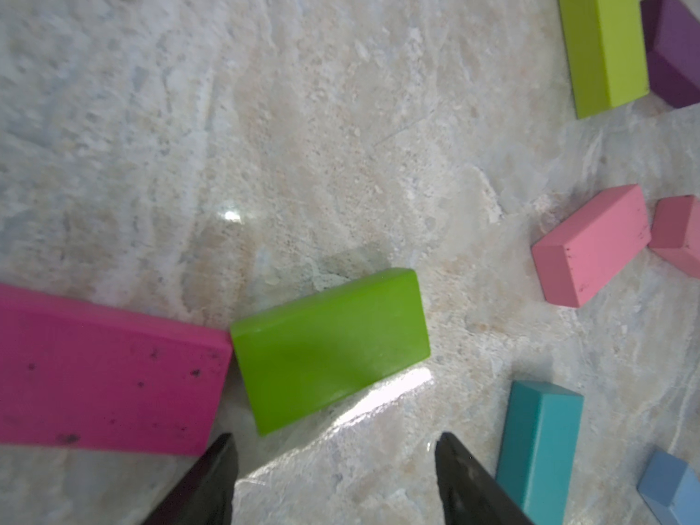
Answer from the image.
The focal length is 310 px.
**Under 11 centimetres from my fingertips to the purple prism near (680, 43)? (yes/no)**
No.

**What lateral offset do the fingertips have to make up to be aligned with the green brick near (318, 347) (cm)? Digits only. Count right as positive.**
-0.6

**How far away from the viewer does the magenta brick near (24, 366) sit (cm)? Digits only.**
6.6

**In tool terms, how much left/right and up/down until the tool tip points at the magenta brick near (24, 366) (cm)? Digits only. Use signs: + is right and down.**
[-6.7, -4.1]

**What advance is still needed to bring the fingertips level with the green brick near (318, 347) (cm)? Digits only.**
0.9

